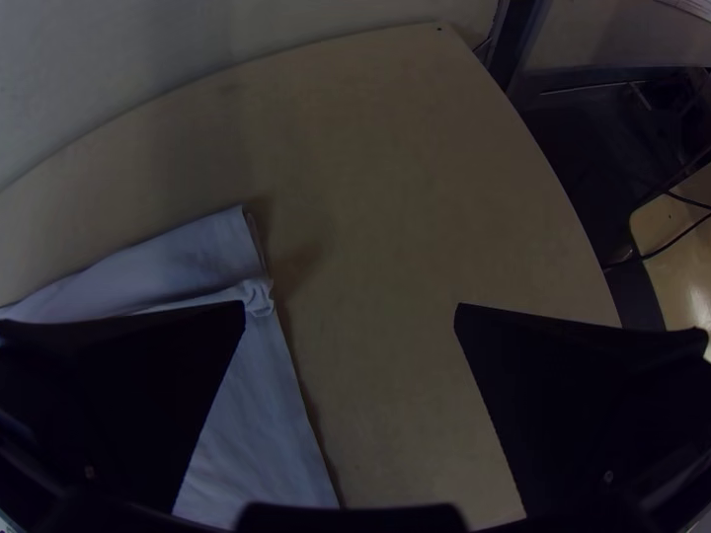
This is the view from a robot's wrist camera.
Q: How much more distant from the viewpoint is the spot at (534, 24) than the spot at (88, 79)?
[a] 7.3 in
[b] 2.9 in
[c] 1.9 in
[d] 4.6 in
A: d
Q: Is the spot at (384, 55) more distant from the camera than 34 in?
[a] No
[b] Yes
A: a
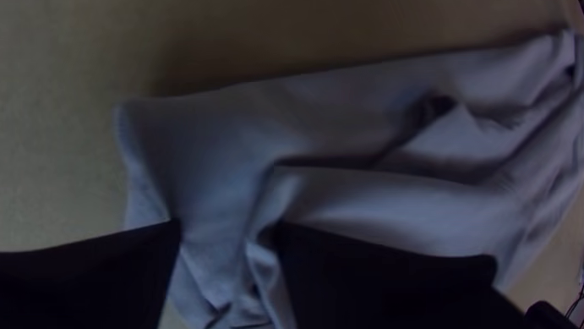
Q: How much more distant from the viewpoint is the spot at (466, 172) than the spot at (46, 90)?
[a] 0.7 in
[b] 1.5 in
[c] 0.3 in
[d] 0.2 in
A: b
Q: Is the spot at (336, 199) more distant from the camera than 3 in?
[a] Yes
[b] No
A: a
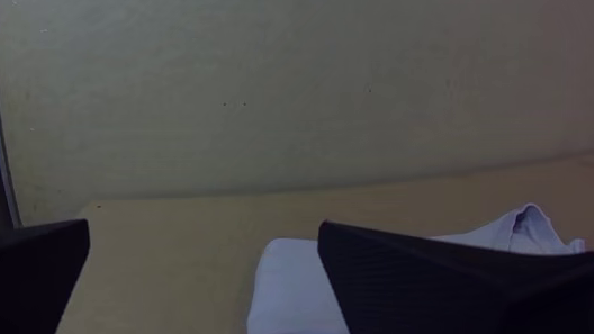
Q: Is the spot at (80, 115) more distant from the camera than 10 in?
[a] Yes
[b] No
A: a
